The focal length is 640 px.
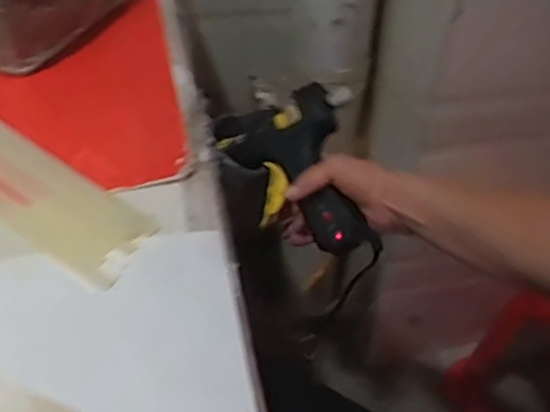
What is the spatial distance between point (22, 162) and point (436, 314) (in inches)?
31.27

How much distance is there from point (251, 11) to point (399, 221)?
0.491 metres

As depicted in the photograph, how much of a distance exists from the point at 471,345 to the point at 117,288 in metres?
0.893

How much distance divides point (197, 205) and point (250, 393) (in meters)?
0.176

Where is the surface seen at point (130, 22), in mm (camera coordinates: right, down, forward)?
(-158, -202, 714)

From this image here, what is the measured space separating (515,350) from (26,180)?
2.919 feet

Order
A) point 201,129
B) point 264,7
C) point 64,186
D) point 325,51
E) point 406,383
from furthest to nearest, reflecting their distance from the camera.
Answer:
point 406,383
point 264,7
point 325,51
point 201,129
point 64,186

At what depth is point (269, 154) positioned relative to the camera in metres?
0.617

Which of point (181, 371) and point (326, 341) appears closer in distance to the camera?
point (181, 371)

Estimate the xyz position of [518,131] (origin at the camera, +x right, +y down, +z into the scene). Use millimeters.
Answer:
(313, -96, 818)

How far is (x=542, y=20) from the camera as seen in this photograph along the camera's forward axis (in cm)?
66.1

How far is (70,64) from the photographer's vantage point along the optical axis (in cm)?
66.3

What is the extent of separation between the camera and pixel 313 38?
2.655 ft

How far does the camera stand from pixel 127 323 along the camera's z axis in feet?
1.499

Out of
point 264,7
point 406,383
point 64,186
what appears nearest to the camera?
point 64,186

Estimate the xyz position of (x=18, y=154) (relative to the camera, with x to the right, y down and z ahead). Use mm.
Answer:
(-220, -45, 562)

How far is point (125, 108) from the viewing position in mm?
615

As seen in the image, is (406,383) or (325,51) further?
(406,383)

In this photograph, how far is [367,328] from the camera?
3.894ft

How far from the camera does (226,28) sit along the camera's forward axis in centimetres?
96.0

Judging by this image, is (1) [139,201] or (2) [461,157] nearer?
(1) [139,201]

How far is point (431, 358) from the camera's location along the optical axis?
1.230m

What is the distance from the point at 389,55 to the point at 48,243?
508 mm
